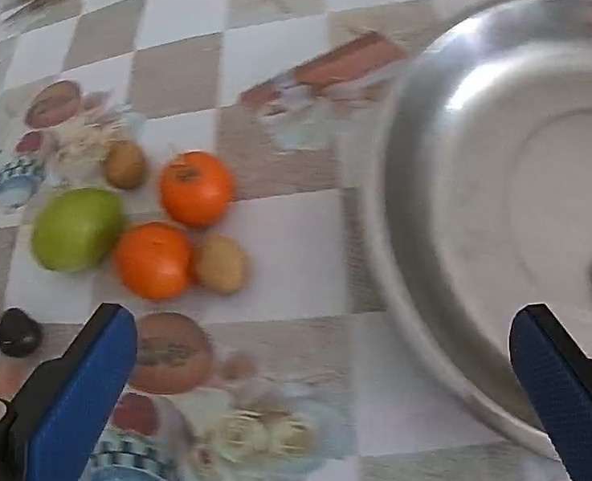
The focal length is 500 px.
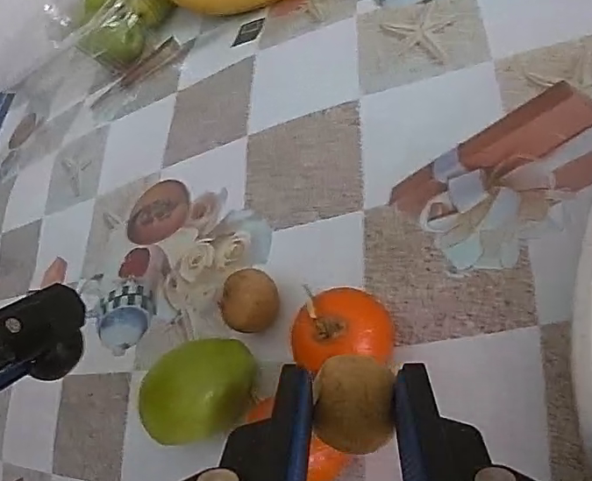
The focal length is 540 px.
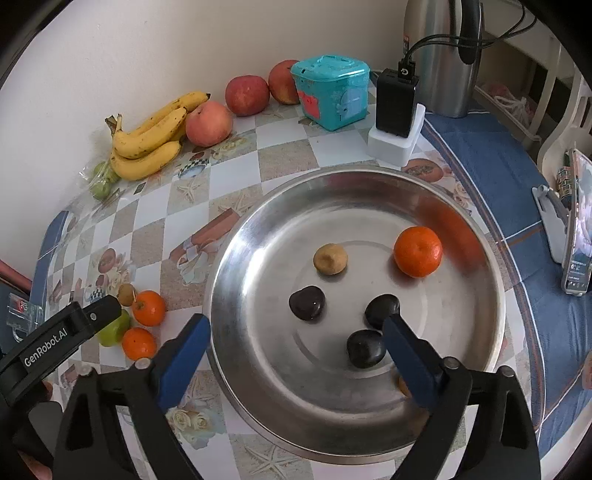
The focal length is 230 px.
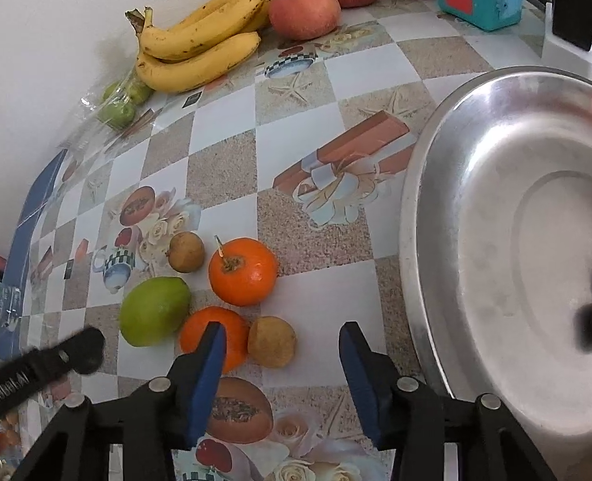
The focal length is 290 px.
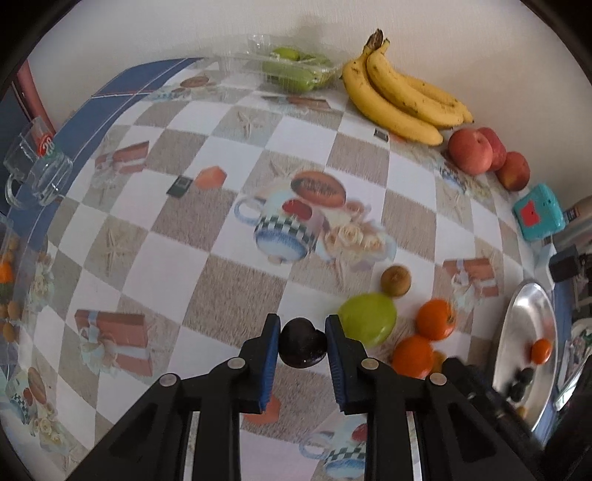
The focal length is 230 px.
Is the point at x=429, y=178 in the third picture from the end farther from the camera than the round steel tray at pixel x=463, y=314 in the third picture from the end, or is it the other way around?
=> The point at x=429, y=178 in the third picture from the end
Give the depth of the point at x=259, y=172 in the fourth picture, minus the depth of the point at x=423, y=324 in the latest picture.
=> 3.9 centimetres
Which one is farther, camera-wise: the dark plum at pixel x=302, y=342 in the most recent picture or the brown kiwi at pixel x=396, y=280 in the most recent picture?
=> The brown kiwi
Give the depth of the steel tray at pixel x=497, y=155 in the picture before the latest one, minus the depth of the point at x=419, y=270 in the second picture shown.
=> -6.7 centimetres
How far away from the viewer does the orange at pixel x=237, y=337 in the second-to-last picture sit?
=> 13.7 centimetres
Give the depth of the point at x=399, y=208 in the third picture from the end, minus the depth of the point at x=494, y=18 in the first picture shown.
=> -2.8 centimetres
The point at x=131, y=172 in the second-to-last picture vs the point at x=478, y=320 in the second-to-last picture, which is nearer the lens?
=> The point at x=478, y=320 in the second-to-last picture
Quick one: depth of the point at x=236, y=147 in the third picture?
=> 28.0 centimetres
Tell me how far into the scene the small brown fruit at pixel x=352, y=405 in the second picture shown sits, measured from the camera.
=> 11.9 centimetres
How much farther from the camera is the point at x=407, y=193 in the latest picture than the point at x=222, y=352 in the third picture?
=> 6.9 centimetres
